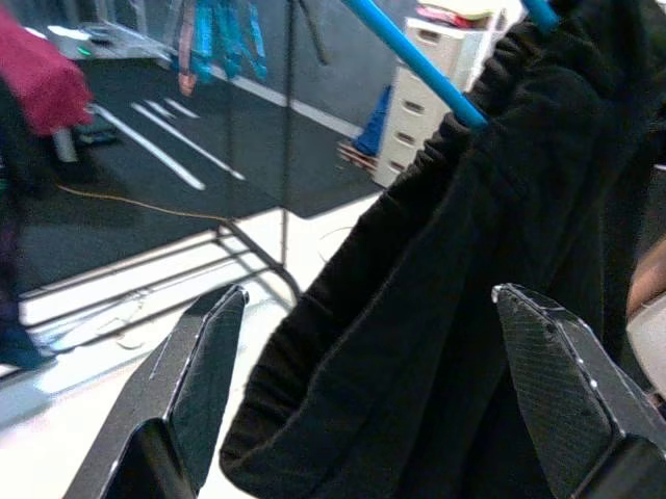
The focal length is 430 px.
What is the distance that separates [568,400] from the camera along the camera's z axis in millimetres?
77

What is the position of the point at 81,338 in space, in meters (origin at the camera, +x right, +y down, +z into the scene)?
(-0.618, 0.222, 1.012)

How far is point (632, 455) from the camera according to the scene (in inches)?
2.55

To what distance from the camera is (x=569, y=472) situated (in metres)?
0.07

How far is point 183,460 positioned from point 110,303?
3.835 feet

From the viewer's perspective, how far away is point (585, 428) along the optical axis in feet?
0.23

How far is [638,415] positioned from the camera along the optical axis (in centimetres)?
6.7

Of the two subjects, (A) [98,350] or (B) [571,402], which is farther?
(A) [98,350]

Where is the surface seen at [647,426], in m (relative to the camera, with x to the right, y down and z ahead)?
(0.048, 0.028, 0.065)

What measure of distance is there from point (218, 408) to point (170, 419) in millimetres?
16

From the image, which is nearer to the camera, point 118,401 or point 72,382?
point 118,401

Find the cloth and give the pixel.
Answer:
[437, 291]

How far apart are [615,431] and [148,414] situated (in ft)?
0.24

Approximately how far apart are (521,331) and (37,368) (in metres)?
1.15

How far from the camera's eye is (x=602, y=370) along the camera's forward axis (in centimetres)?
7.4

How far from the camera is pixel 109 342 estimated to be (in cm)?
102.0

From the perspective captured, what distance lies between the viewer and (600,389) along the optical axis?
0.07 metres
